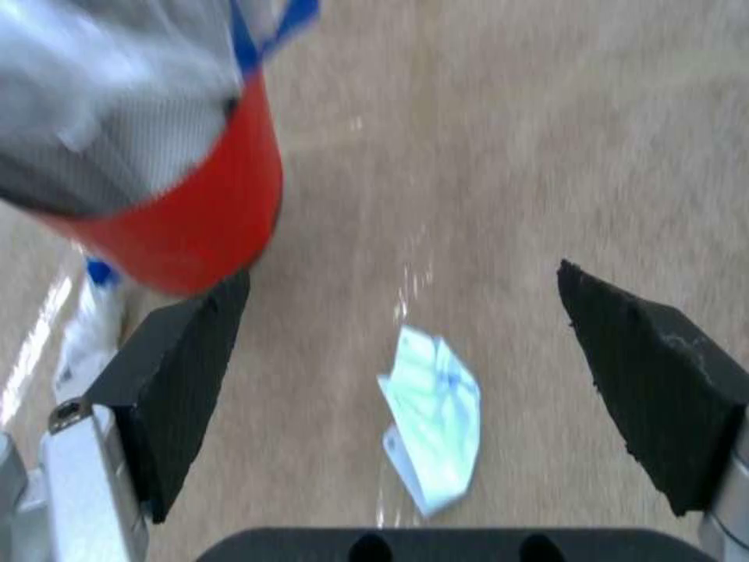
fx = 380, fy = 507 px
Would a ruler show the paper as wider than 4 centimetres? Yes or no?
yes

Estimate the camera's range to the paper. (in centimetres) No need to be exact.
roughly 33 centimetres

